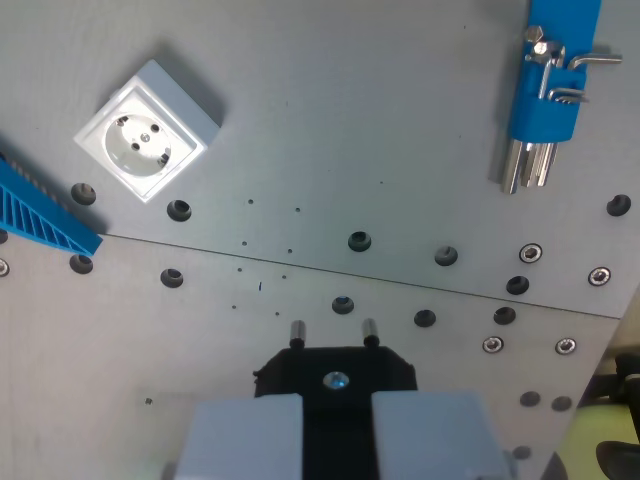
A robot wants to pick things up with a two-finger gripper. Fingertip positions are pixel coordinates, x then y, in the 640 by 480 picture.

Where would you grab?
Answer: [[85, 98], [216, 159]]

